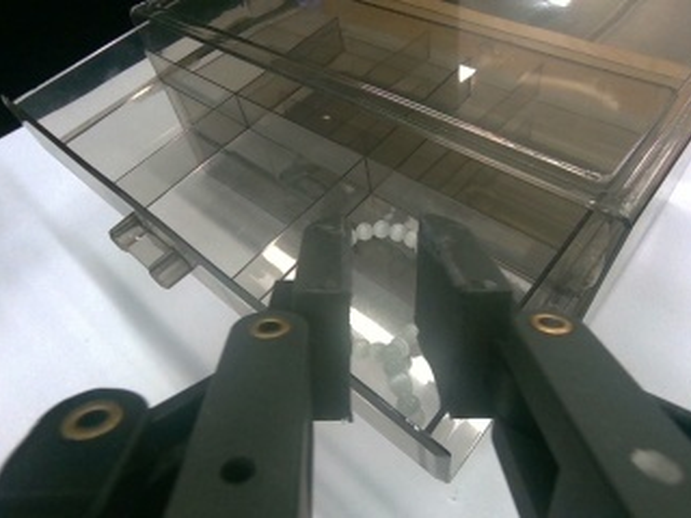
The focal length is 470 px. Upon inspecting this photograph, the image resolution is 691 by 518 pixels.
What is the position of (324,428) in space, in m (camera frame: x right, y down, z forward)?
(-0.008, 0.070, 0.194)

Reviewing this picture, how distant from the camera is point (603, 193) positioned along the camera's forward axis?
11.9cm

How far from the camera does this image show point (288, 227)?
264 mm

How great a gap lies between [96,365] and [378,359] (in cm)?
13.6

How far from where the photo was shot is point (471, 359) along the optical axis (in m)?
0.082

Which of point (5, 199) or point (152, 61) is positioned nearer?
point (152, 61)

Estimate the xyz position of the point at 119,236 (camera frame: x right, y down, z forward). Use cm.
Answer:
(-7.6, -0.8, 15.7)

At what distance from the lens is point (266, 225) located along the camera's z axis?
0.877 ft

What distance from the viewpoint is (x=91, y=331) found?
23.6cm

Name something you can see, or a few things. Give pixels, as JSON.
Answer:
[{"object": "white bead bracelet", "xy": [389, 361]}]

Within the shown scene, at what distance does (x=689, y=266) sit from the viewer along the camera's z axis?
22.1cm

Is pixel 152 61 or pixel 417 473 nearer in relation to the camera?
pixel 417 473

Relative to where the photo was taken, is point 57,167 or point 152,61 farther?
point 57,167

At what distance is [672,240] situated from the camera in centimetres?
23.1

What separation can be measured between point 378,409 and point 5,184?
1.128 ft

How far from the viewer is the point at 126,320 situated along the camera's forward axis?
0.782 ft

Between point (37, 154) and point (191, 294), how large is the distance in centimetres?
19.4
